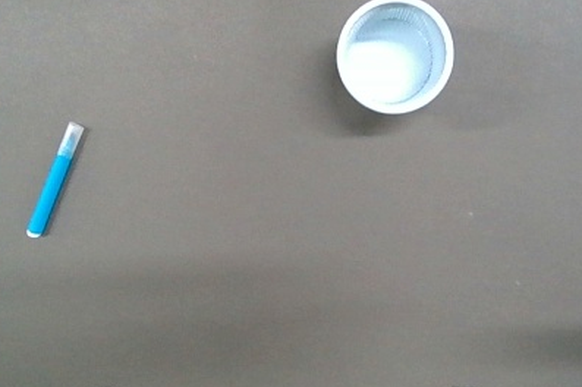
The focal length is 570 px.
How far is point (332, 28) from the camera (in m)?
0.54
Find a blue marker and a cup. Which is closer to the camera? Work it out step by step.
Blue marker: pixel (69, 141), depth ≈ 58.3 cm
Cup: pixel (396, 41), depth ≈ 52.0 cm
Compare the depths: 52.0 < 58.3
Closer: cup
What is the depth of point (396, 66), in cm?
52.8
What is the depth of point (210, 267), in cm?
60.1
